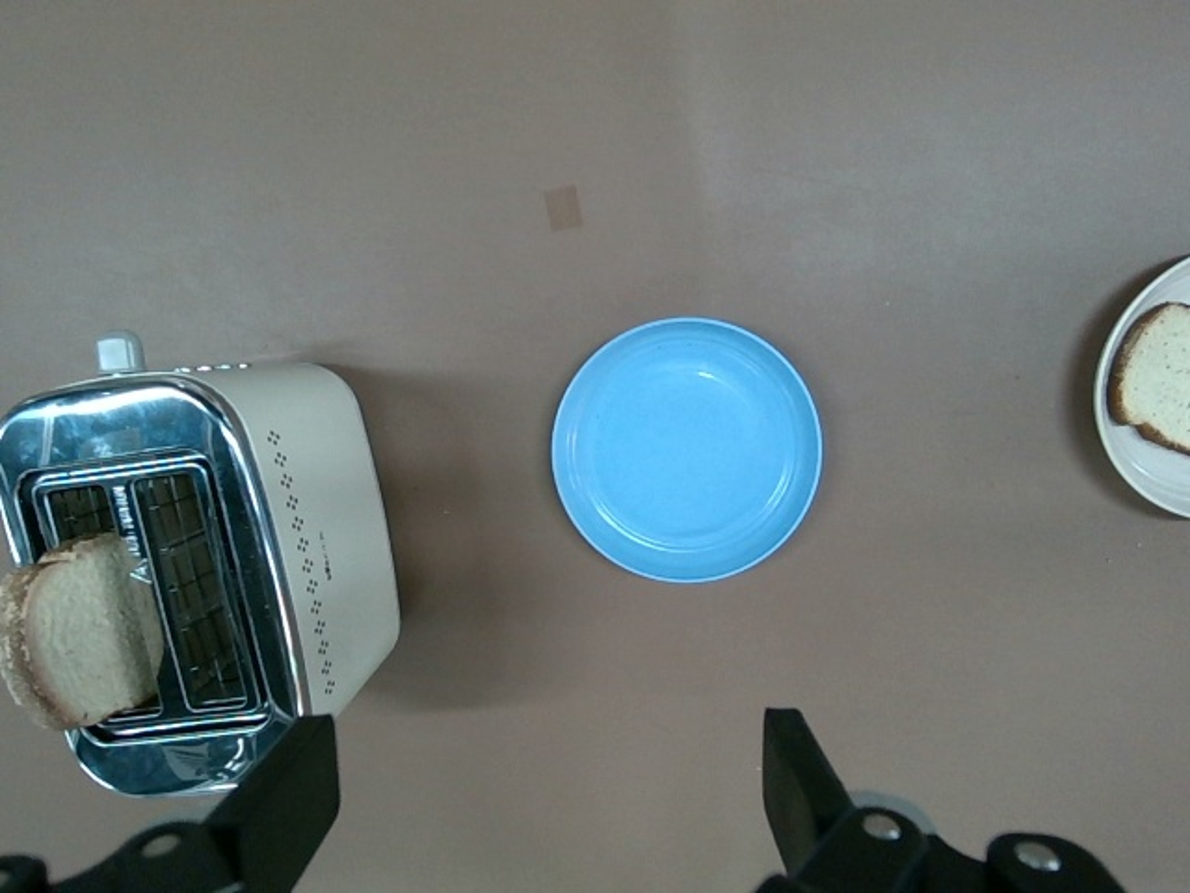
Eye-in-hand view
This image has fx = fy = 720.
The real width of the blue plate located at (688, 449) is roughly 0.200 metres.
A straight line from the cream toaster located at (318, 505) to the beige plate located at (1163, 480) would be 0.601 metres long.
